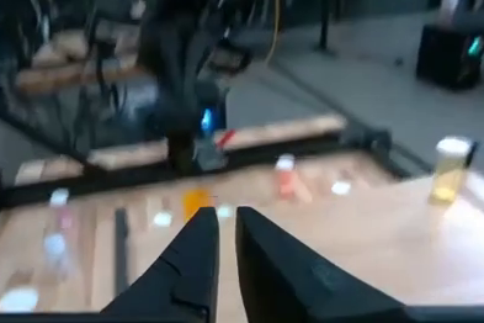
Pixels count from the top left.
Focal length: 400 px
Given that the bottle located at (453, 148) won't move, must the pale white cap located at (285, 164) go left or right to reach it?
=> right
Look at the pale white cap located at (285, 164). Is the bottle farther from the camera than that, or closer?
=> closer
